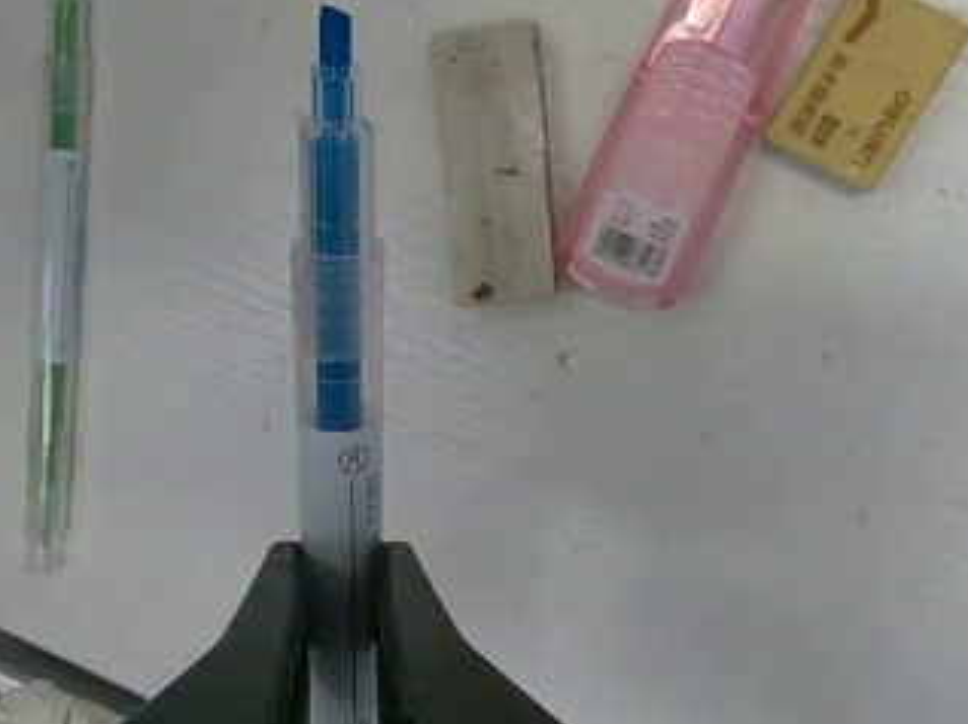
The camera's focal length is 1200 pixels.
How wide do my fingers need to spread to hold the tan eraser? Write numbers in words.
=> two centimetres
longest dimension the tan eraser
Write numbers in words.
=> five centimetres
Which object lies further away from the lens, the blue pen or the pink case?
=> the pink case
